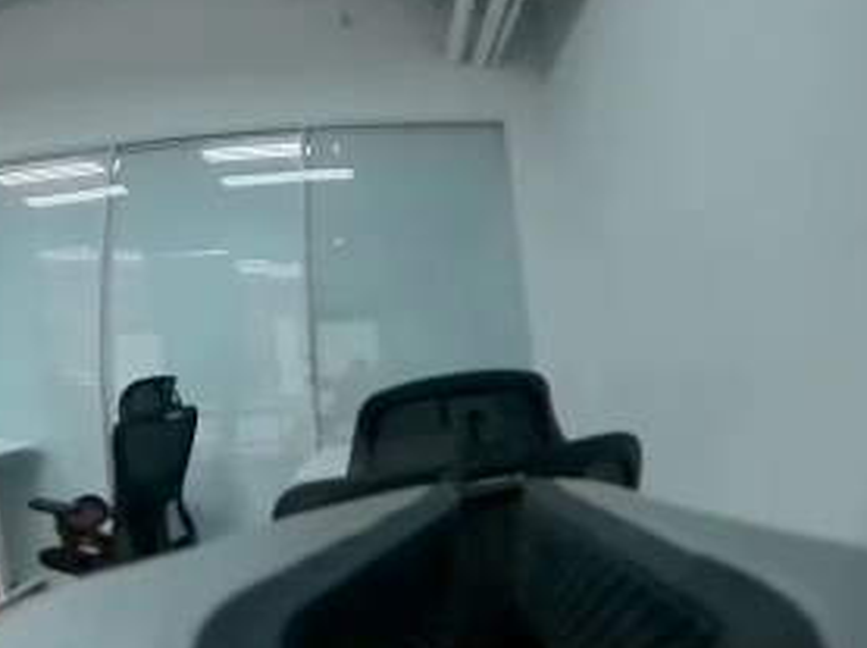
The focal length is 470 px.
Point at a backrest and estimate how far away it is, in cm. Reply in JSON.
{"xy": [430, 424], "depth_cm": 62.0}
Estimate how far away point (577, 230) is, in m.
2.271
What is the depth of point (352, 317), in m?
2.157
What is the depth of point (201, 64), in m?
2.272
